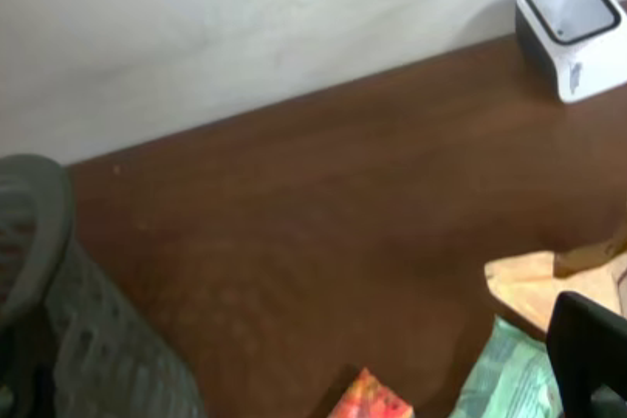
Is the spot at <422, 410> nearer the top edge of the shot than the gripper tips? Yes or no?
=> No.
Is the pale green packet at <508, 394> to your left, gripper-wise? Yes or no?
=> No.
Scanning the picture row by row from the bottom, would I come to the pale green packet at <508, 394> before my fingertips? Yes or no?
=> Yes.
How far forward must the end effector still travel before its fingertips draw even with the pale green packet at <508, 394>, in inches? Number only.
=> 6.6
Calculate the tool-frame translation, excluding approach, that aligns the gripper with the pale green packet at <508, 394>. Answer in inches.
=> 5.6 right, 9.3 down
